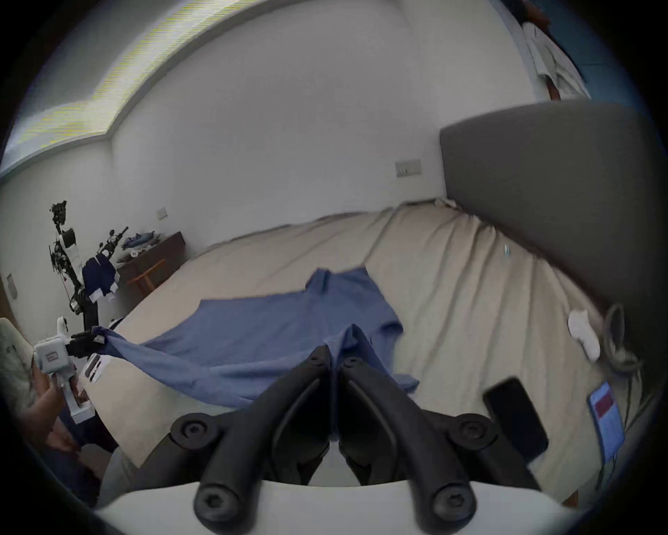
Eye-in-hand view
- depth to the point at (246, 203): 135 centimeters.
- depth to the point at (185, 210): 140 centimeters.
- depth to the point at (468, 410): 19 centimeters.
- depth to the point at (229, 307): 59 centimeters.
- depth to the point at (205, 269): 101 centimeters.
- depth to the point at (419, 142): 103 centimeters.
